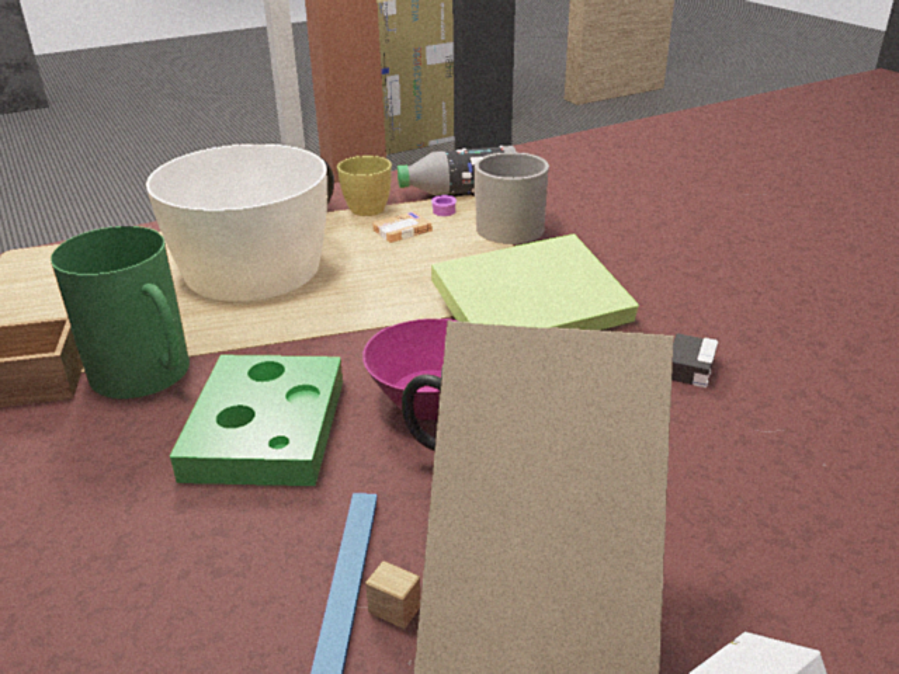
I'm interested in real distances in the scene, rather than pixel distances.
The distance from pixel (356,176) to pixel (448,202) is 13.3cm.
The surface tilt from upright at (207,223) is 3°.
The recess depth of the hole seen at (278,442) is 1.0cm.
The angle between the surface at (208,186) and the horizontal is 83°.
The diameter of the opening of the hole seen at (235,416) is 3.4cm.
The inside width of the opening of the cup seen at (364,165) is 6.7cm.
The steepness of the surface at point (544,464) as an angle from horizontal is 46°.
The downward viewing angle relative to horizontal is 32°.
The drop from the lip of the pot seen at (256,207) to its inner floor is 11.5cm.
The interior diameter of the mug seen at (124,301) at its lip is 9.5cm.
